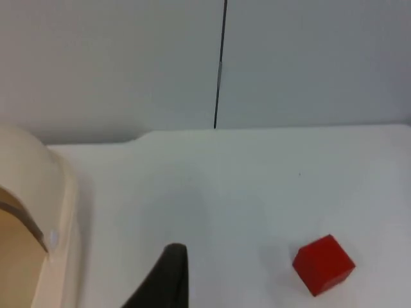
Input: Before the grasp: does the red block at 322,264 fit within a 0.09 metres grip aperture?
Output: Yes
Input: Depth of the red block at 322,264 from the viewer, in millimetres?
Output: Close to 470 millimetres.
